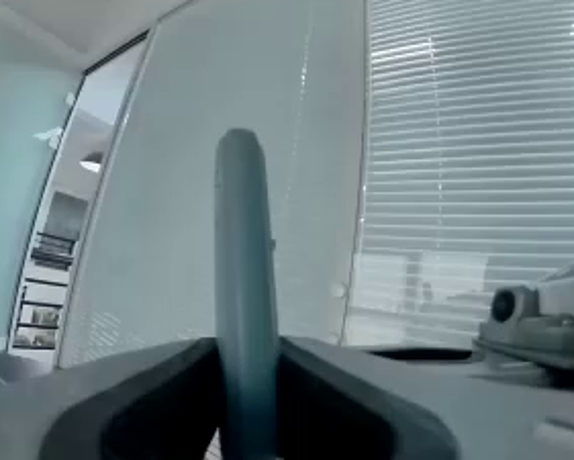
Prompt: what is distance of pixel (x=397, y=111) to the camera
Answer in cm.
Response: 66.2 centimeters or so.

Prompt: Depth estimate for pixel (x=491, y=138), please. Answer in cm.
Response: I'd say 55.9 centimeters.

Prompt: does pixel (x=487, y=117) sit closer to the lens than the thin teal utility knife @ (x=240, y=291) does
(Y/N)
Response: N

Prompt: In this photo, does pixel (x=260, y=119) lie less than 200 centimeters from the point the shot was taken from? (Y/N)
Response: Y

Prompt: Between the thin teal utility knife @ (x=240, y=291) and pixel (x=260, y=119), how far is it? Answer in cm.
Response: 81.9 centimeters

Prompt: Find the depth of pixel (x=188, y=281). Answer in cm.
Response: 84.0 centimeters.

